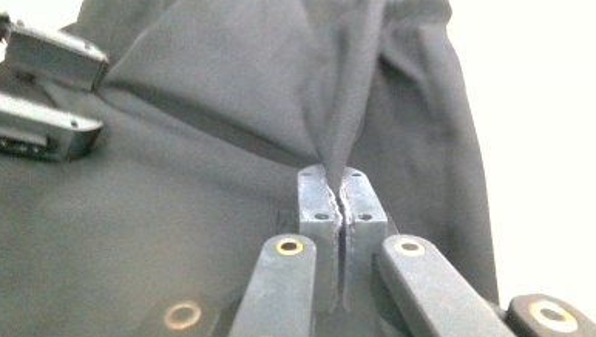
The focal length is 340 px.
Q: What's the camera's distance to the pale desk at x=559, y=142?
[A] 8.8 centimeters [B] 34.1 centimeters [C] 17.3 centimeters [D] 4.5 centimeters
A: C
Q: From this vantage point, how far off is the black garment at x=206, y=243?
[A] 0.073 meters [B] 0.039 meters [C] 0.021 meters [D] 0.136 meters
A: D
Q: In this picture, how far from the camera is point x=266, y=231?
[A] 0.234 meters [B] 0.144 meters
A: B
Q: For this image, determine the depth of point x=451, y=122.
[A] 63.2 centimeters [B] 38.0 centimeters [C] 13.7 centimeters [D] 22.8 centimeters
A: C
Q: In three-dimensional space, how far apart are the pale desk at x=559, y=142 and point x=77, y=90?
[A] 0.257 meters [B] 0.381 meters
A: A
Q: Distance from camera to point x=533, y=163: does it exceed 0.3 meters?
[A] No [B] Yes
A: A
